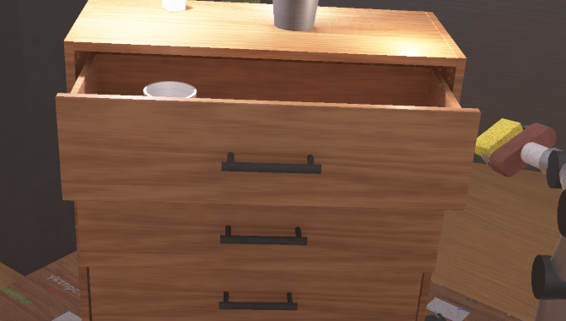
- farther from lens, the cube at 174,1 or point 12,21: Point 12,21
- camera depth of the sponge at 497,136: 70.5 in
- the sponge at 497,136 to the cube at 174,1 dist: 34.3 in
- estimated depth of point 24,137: 101.9 in
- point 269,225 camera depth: 43.7 in
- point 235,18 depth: 47.2 in
